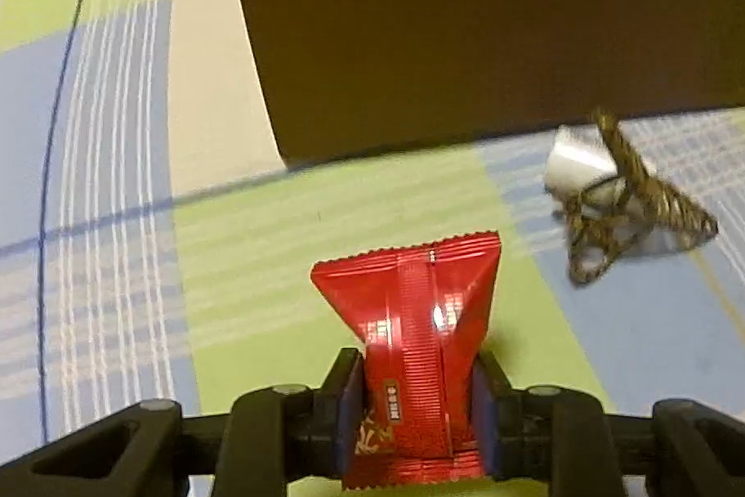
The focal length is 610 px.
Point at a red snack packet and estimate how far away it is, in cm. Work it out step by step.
Pixel: (413, 318)
Edge pixels: (403, 247), (441, 480)
Apparent size = √((441 − 403)² + (480 − 247)²) = 236 px
Real size ≈ 6.0 cm
Depth = focal length × real size ÷ apparent size = 610 × 6.0 ÷ 236 = 15.5 cm
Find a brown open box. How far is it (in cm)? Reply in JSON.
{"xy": [564, 40], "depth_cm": 24.5}
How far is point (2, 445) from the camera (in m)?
0.198
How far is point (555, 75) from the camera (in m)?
0.262
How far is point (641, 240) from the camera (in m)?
0.256
